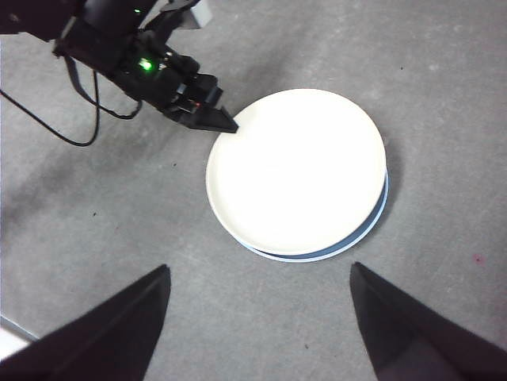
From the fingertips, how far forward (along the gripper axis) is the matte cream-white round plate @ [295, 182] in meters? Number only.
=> 0.285
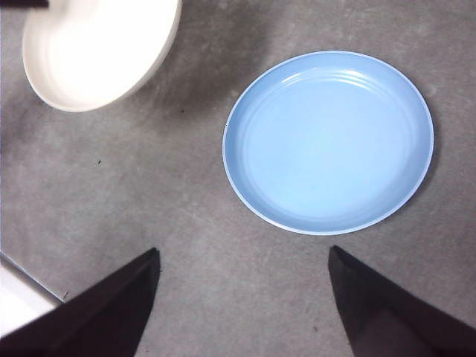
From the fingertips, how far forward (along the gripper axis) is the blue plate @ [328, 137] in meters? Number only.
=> 0.234
